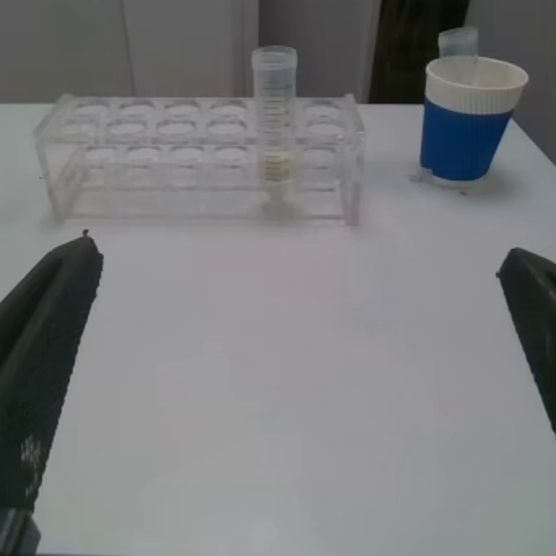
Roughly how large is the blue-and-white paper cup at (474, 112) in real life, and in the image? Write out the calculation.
Actual size ≈ 10.3 cm
Edge pixels: (469, 182), (478, 57)
Apparent size = sqrt((478 - 469)^2 + (182 - 57)^2) = 125 px
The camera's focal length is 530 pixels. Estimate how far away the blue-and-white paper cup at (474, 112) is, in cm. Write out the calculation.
Depth = focal length * actual size / apparent size = 530 * 10.3 / 125 = 43.7 cm
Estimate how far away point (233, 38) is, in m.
1.037
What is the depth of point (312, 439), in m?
0.266
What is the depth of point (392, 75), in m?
2.607
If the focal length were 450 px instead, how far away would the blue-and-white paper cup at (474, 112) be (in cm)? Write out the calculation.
Depth = focal length * actual size / apparent size = 450 * 10.3 / 125 = 37.1 cm
